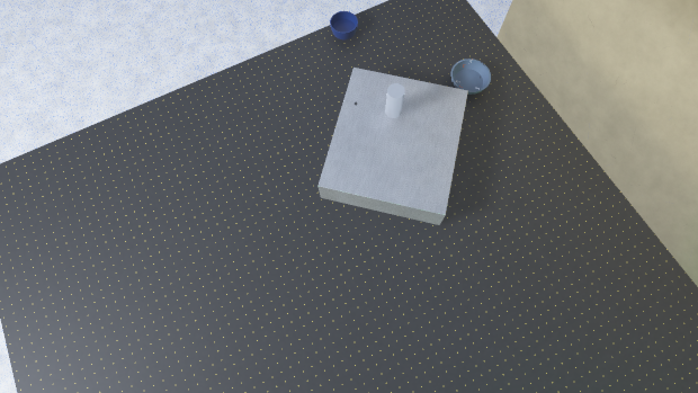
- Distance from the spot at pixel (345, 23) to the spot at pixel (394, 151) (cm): 29.3 centimeters
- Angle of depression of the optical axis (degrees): 70°
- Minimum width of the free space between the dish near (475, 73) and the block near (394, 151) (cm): 2.0 centimeters
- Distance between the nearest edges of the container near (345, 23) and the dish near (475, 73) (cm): 18.3 centimeters
